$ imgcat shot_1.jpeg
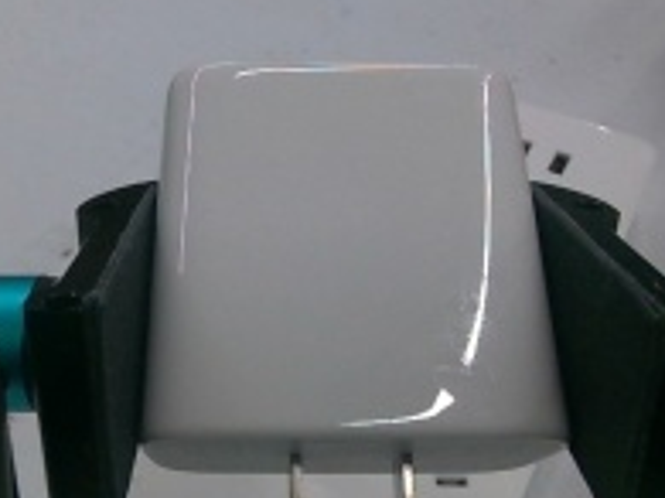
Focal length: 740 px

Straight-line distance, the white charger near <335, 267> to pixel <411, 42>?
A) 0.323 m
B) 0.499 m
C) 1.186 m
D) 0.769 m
A)
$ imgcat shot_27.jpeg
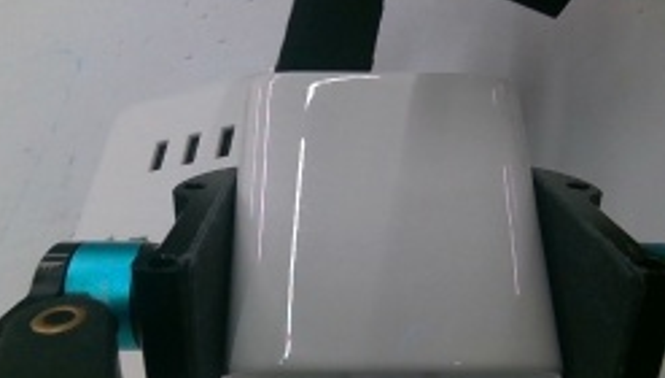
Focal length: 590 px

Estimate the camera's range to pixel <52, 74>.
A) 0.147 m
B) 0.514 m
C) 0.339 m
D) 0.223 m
C)
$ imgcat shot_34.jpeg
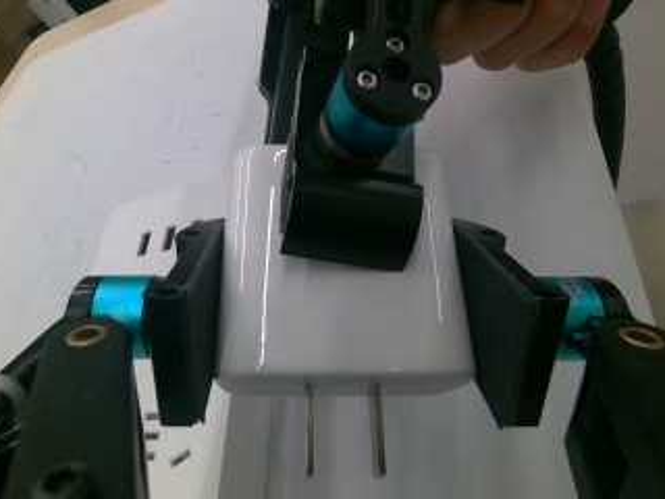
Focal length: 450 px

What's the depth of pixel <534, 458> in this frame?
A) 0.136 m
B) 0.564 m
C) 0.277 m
A)
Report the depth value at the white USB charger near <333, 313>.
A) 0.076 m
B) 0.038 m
A)
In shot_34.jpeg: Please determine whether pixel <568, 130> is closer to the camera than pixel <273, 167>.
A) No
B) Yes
A)
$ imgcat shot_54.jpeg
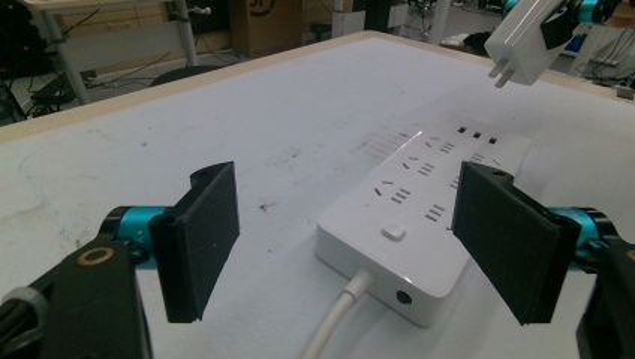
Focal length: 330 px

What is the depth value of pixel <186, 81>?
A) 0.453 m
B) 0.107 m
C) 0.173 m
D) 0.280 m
A)
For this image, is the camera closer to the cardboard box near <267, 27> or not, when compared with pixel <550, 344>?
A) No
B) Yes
A)
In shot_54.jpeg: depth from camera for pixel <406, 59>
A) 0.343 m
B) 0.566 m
B)
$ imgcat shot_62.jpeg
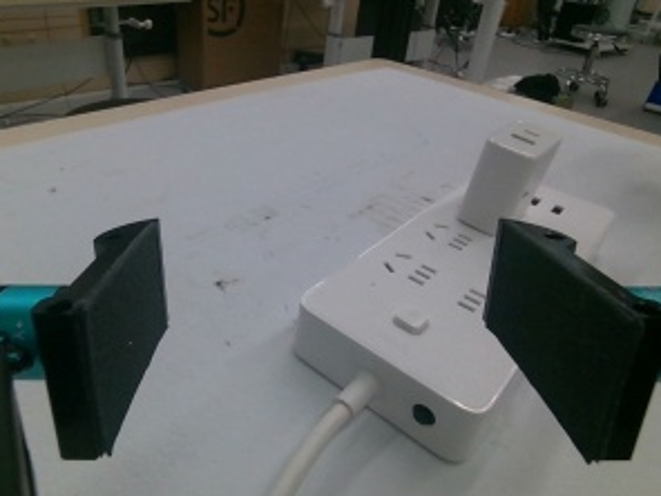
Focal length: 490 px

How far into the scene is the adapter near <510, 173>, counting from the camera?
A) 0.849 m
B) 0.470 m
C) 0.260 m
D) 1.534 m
C)
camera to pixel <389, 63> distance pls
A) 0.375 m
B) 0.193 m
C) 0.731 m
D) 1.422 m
C)
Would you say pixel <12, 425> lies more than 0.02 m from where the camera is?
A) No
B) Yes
B)
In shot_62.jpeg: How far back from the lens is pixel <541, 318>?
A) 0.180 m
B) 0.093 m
B)
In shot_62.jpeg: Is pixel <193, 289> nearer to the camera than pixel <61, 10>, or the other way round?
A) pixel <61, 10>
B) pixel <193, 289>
B)
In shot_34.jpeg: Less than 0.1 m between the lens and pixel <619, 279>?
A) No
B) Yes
A)
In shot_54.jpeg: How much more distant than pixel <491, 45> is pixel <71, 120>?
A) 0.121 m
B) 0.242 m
A)
